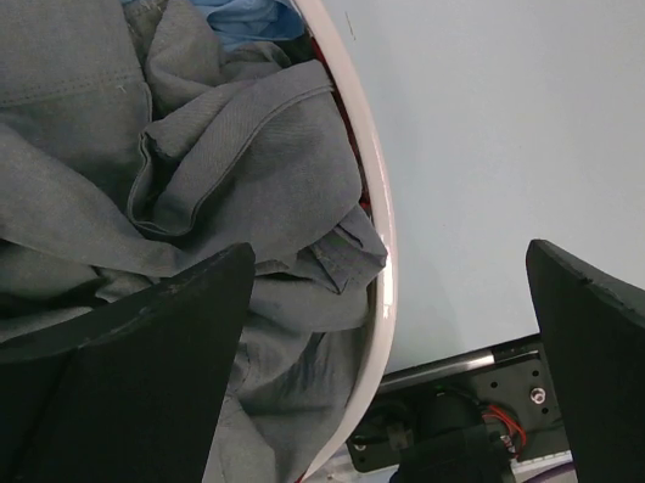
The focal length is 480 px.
Q1. Which way to the grey cloth located at [161, 149] from the tool tip, left or right?
A1. Left.

Q2. Determine the axial distance between the fingertips and the grey cloth located at [161, 149]. [centimeters]
A2. 7.8 centimetres.

